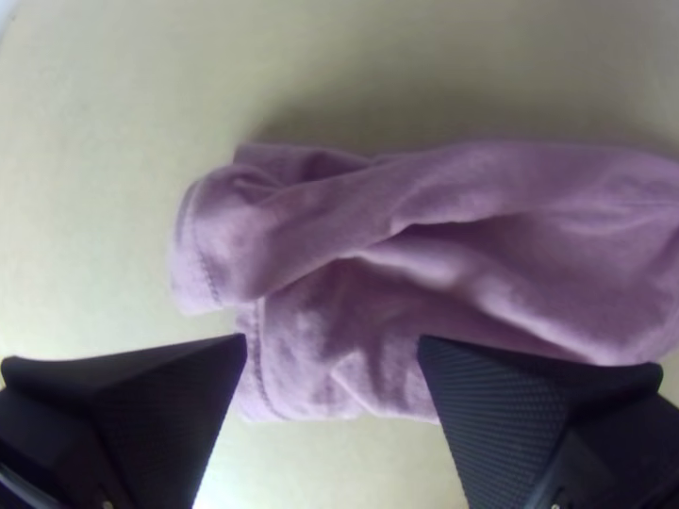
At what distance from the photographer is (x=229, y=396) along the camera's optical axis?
0.10 m

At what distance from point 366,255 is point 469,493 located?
3.50 inches

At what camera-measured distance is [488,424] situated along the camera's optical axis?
6.7cm

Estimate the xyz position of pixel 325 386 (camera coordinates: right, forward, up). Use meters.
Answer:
(-0.005, 0.123, -0.053)

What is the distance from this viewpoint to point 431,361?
0.332 ft

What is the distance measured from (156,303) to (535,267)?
0.604 ft

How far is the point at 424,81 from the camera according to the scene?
0.13 meters

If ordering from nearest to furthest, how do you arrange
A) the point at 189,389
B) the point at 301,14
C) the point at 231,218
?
the point at 189,389
the point at 231,218
the point at 301,14

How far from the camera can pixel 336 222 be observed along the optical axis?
10.6 centimetres

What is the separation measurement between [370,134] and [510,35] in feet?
0.34

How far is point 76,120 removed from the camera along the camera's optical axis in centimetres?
13.5

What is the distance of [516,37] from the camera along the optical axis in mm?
127

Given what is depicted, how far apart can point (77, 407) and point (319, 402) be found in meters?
0.10

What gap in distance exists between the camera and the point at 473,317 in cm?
12.6

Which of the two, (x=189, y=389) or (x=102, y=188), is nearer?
(x=189, y=389)

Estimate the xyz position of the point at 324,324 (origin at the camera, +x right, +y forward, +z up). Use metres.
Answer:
(-0.005, 0.118, -0.026)

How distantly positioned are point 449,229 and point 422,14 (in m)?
0.11

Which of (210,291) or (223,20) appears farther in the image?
(223,20)

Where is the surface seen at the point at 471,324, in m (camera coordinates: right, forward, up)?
(0.055, 0.125, -0.029)

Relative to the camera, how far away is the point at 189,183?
0.455 ft

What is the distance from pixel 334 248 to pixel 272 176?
0.04 metres

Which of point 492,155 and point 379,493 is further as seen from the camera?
point 379,493

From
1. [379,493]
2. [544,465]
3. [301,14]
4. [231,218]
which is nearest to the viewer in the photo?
[544,465]
